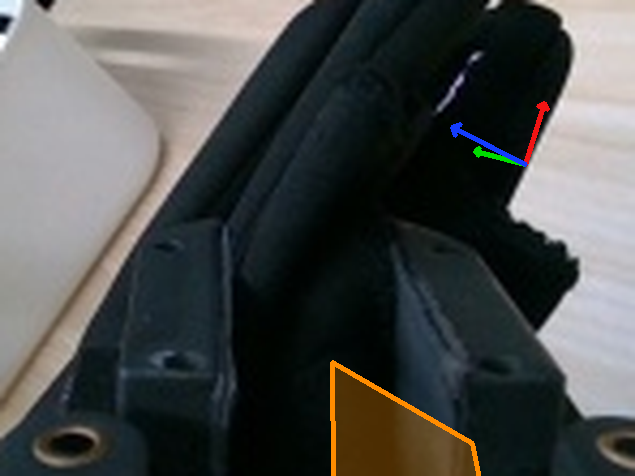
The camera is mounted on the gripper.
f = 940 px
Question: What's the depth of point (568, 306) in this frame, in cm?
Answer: Somewhere near 25.5 cm.

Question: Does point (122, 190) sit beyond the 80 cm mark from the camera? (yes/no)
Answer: No

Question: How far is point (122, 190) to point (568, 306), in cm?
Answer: Around 20.6 cm.

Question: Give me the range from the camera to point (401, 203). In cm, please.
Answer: 11.7 cm from the camera.

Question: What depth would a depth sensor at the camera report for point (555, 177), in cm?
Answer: 28.1 cm.

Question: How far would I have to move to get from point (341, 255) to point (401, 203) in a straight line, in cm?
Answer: Somewhere around 2.3 cm.

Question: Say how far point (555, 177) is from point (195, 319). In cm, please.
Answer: Looks like 21.6 cm.

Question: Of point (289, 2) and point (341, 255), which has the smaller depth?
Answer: It looks like point (341, 255) is nearer.

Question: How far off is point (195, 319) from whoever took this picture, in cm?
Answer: 8.2 cm, roughly.

